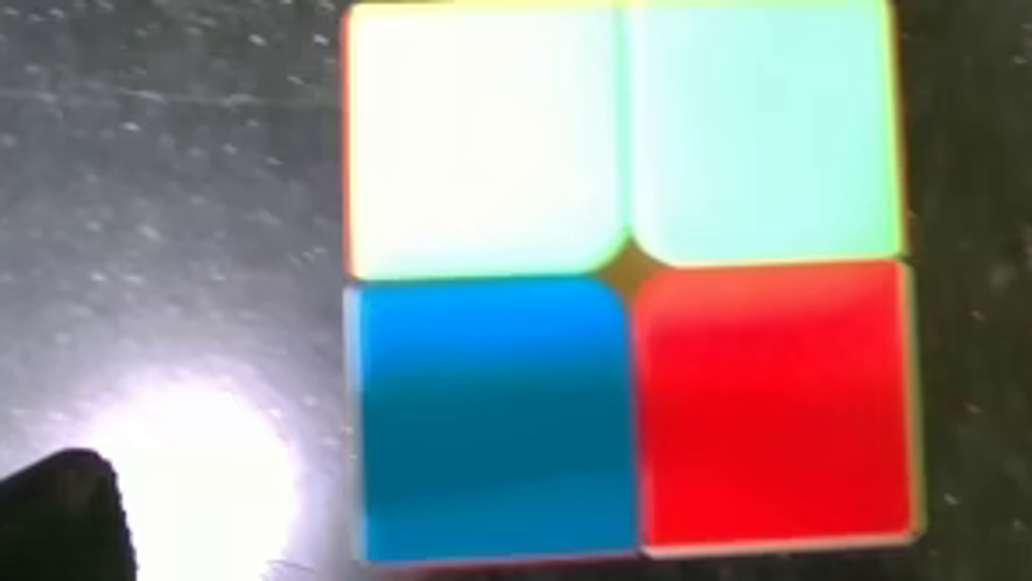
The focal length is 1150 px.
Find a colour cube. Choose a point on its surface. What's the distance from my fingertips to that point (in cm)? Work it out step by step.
Where the fingertips would meet: at (676, 489), depth ~ 9.9 cm
Colour cube: at (627, 306), depth ~ 10.9 cm
Forward = object depth - fingertip depth = 10.9 - 9.9 = 1.0 cm
Right of the fingertips ~ -0.5 cm
Down from the fingertips ~ -1.4 cm
Distance = sqrt(forward**2 + right**2 + down**2) = sqrt(1.0**2 + (-0.5)**2 + (-1.4)**2) = 1.8 cm
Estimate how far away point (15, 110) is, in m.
0.150
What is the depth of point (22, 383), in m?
0.147
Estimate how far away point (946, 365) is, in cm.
15.1
